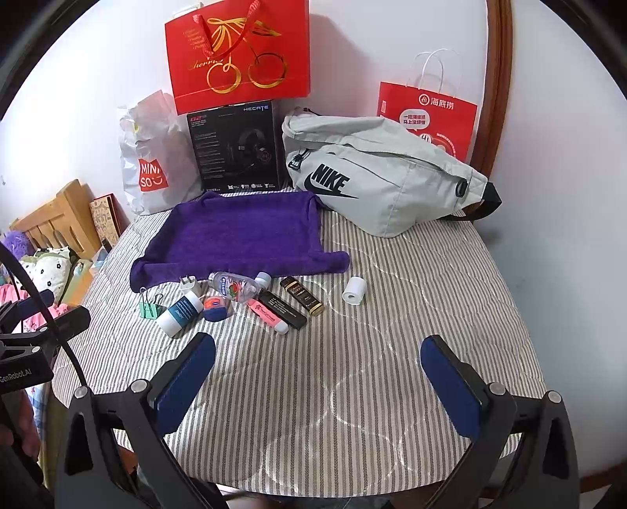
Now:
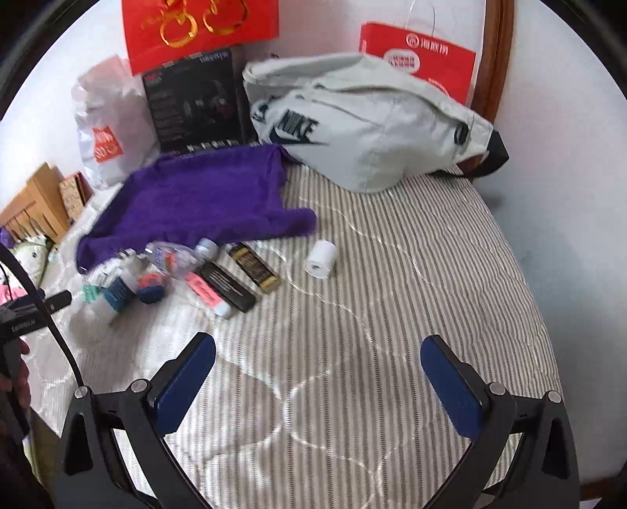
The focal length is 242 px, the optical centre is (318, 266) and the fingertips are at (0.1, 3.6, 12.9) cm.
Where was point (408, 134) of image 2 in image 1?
[420, 193]
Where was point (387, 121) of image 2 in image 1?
[404, 183]
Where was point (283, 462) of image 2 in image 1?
[330, 438]
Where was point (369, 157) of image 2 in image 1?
[389, 210]
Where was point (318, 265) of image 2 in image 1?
[353, 295]
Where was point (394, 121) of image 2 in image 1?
[409, 183]
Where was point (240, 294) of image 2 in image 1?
[294, 316]
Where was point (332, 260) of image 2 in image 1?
[363, 291]
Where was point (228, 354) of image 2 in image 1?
[287, 360]
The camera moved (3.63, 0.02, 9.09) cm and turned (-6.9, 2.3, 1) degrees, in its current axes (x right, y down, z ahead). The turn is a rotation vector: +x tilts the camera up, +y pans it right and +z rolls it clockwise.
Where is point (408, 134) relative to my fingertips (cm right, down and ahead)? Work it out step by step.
Same point in image 1: (420, 193)
Lens distortion: too large to triangulate
Depth ~ 25.6 cm
Right of the camera ~ 11.2 cm
Down from the camera ~ -16.6 cm
From the fingertips = (right, down, depth) - fingertips = (11.2, -16.6, 25.6) - (0.1, 3.6, 12.9) = (11.1, -20.2, 12.7) cm
If I closed now, would that point be between the fingertips? no
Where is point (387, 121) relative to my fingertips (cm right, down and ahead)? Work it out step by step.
Same point in image 1: (404, 183)
Lens distortion: too large to triangulate
Depth ~ 25.3 cm
Right of the camera ~ 8.5 cm
Down from the camera ~ -18.1 cm
From the fingertips = (right, down, depth) - fingertips = (8.5, -18.1, 25.3) - (0.1, 3.6, 12.9) = (8.4, -21.7, 12.4) cm
If I closed now, would that point be between the fingertips? no
